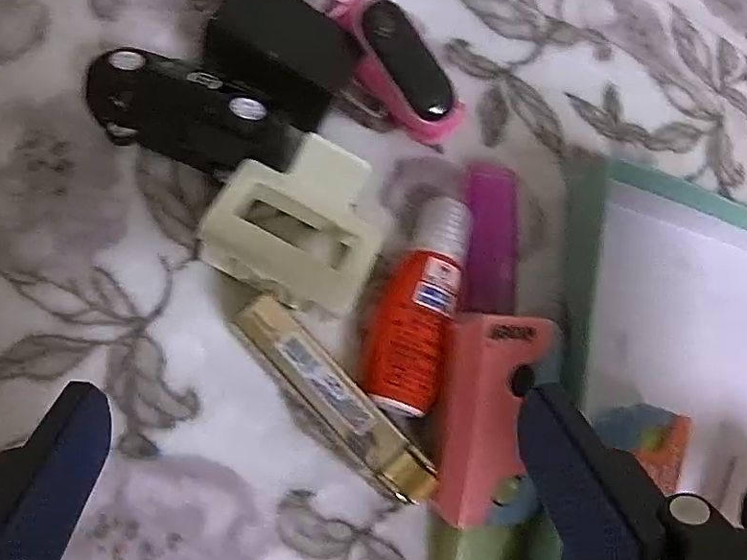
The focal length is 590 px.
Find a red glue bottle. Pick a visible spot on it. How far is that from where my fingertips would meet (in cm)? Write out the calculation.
Where the fingertips would meet: at (308, 385), depth ~ 13.1 cm
Red glue bottle: at (406, 345), depth ~ 18.1 cm
Forward = object depth - fingertip depth = 18.1 - 13.1 = 5.0 cm
Right of the fingertips ~ 3.0 cm
Down from the fingertips ~ 0.1 cm
Straight-line distance = sqrt(forward**2 + right**2 + down**2) = sqrt(5.0**2 + 3.0**2 + 0.1**2) = 5.8 cm
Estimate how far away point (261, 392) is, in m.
0.187
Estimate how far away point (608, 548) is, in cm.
7.3
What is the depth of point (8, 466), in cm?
8.1
